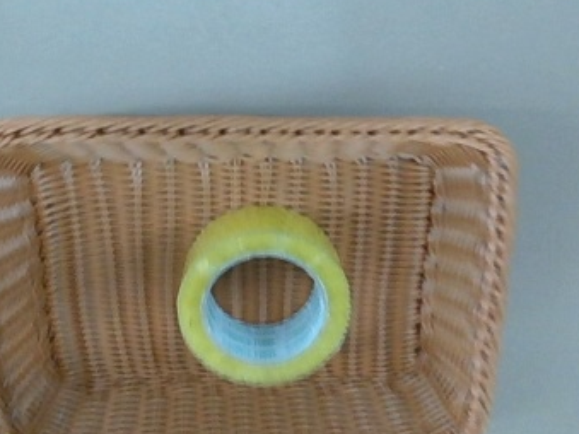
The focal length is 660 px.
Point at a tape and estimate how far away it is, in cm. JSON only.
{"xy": [286, 351], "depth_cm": 45.3}
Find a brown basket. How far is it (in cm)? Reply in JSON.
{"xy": [76, 212], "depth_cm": 45.4}
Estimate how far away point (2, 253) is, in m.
0.43
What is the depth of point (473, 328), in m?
0.45
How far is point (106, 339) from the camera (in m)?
0.49
